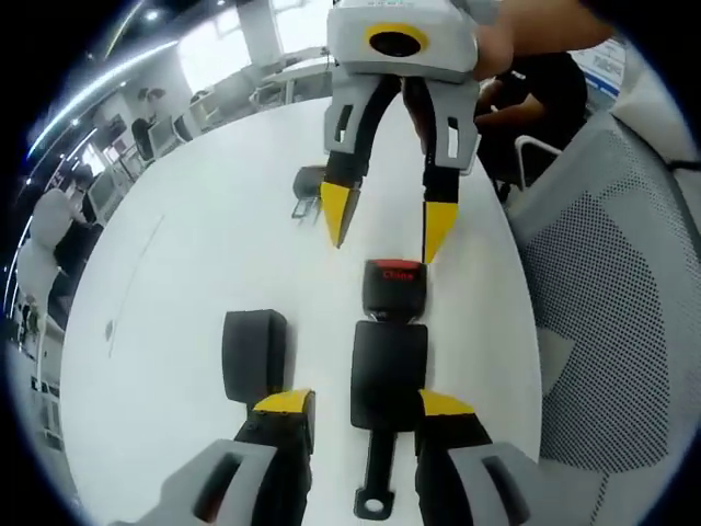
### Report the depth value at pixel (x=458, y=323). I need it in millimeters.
Approx. 177 millimeters

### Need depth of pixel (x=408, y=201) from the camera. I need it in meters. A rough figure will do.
Approx. 0.25 meters

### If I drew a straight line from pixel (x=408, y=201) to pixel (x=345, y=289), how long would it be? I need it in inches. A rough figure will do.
Approx. 5 inches

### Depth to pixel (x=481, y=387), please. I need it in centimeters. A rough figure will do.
Approx. 15 centimeters

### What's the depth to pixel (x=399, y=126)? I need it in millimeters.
Approx. 359 millimeters

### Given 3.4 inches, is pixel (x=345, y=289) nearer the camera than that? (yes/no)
No

